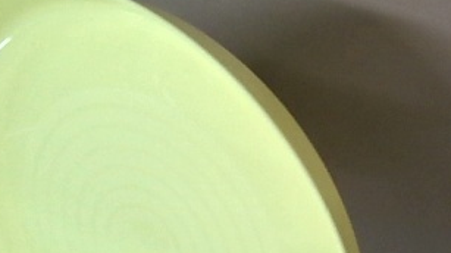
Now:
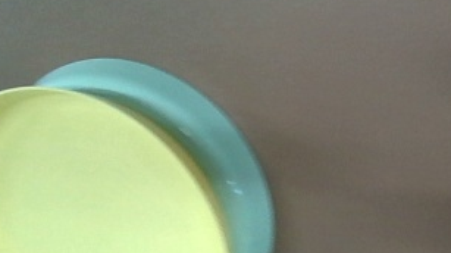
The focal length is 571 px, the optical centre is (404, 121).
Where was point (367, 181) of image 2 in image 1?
[364, 171]
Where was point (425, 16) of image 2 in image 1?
out of view
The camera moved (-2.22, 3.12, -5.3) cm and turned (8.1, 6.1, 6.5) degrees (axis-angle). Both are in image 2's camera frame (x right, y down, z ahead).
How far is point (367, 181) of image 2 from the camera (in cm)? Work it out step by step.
Same point in image 1: (364, 171)
Lens distortion: small
With the camera's turn undone = (364, 171) rotated by (-8.1, -6.1, -6.5) degrees = (311, 263)
Shift in y = 263 − 181 = 82 px
Pixels from centre = 263 − 121 = 142 px
Depth = (focal length × move down − pixels from centre × move ahead) / shift = (571 × 3.12 − 142 × (-5.3)) / 82 = (1781.52 − (-752.6)) / 82 = 2534.12 / 82 = 30.9 cm
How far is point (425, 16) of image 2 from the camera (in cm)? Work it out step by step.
Same point in image 1: out of view, so can't triangulate
Estimated depth ≈ 27.7 cm
